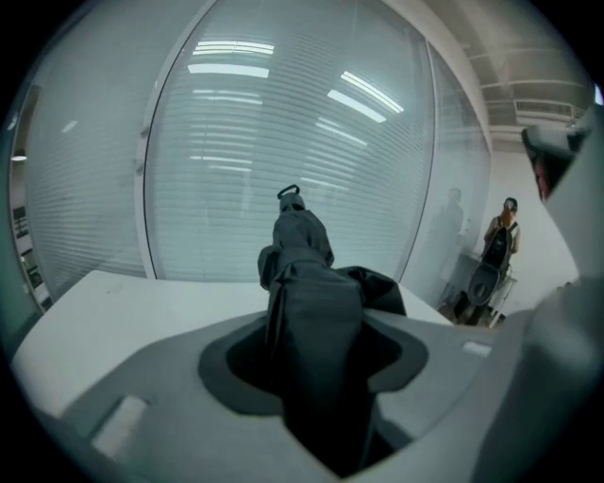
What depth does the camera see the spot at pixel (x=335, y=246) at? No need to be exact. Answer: 59 centimetres
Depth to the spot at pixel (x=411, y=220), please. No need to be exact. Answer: 71 centimetres
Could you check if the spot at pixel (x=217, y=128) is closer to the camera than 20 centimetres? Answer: No
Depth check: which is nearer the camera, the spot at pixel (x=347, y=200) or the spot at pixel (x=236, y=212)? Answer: The spot at pixel (x=236, y=212)
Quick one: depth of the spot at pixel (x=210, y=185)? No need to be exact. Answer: 37 centimetres
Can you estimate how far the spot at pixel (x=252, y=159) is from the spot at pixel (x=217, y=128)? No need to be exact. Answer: 15 centimetres
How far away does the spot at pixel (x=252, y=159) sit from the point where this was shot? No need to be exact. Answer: 38 centimetres
